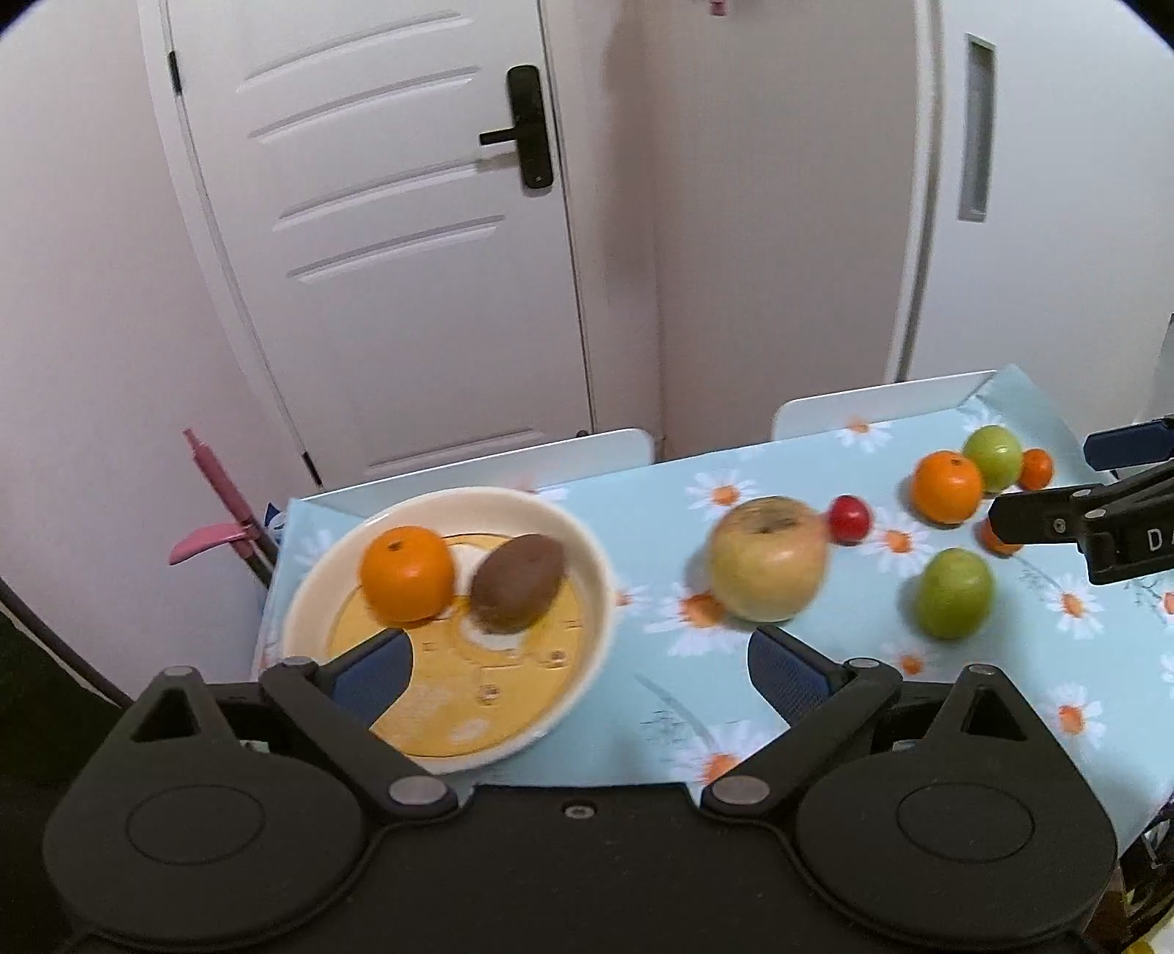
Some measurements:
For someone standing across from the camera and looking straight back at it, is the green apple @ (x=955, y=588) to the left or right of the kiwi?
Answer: left
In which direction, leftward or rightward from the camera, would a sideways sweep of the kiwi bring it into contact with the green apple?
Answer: rightward
